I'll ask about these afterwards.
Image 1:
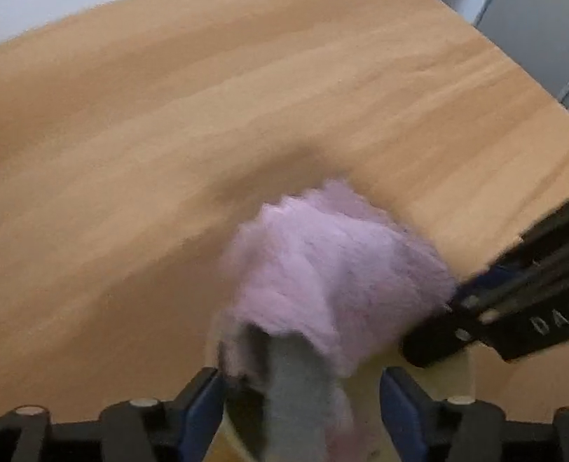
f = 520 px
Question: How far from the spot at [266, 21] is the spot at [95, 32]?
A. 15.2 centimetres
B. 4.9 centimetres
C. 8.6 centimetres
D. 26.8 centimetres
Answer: A

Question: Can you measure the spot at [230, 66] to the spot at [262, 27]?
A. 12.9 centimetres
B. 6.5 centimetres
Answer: B

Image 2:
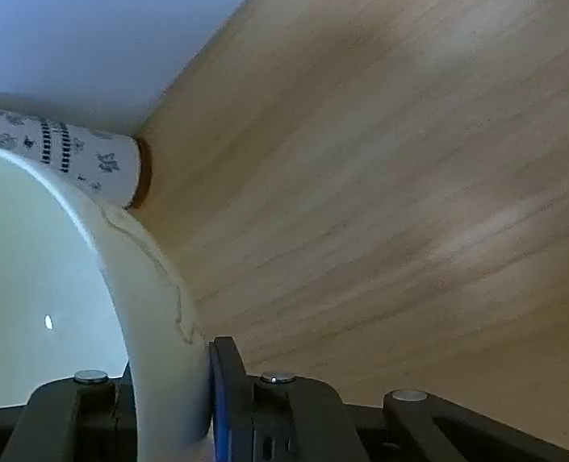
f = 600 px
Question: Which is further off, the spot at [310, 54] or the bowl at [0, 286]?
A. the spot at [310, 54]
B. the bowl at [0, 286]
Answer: A

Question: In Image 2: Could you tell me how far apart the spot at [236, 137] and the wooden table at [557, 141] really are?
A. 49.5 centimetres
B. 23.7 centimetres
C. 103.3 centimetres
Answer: B

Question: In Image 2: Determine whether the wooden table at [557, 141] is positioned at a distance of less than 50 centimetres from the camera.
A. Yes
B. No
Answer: A

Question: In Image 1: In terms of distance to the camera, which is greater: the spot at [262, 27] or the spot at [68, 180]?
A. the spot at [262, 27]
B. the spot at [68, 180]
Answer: A

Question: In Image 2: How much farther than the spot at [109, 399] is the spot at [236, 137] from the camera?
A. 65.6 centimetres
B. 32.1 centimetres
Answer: B

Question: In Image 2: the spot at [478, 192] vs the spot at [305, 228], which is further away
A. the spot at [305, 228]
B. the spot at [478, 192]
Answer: A

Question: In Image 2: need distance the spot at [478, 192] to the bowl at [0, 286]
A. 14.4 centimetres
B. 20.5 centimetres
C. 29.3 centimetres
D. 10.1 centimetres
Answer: B

